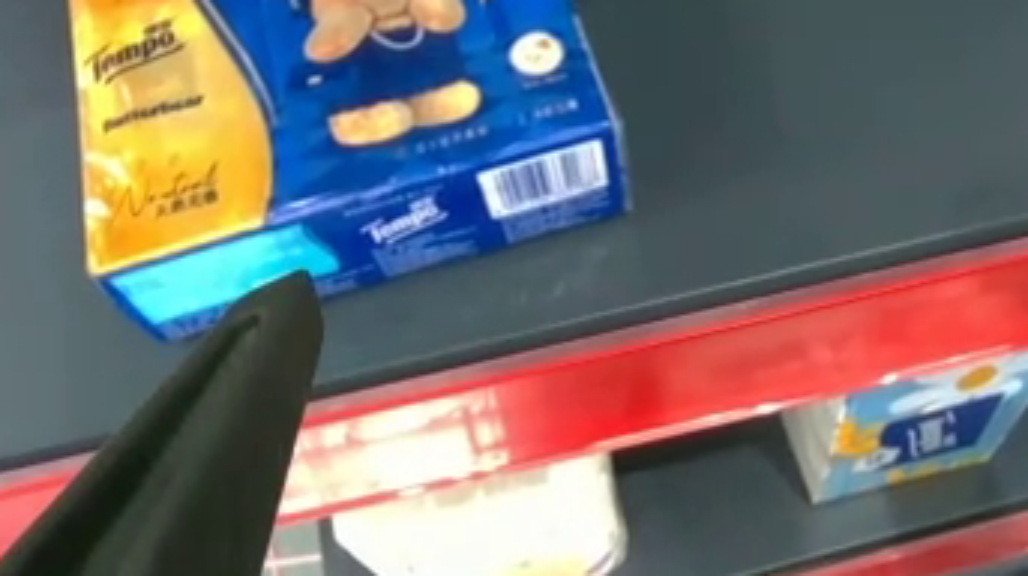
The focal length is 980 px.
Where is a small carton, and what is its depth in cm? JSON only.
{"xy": [918, 430], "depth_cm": 62.3}
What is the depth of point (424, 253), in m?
0.314
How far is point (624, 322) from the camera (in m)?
0.318
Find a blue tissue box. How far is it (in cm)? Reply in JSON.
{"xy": [346, 70], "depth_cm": 29.9}
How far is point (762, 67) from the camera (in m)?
0.353
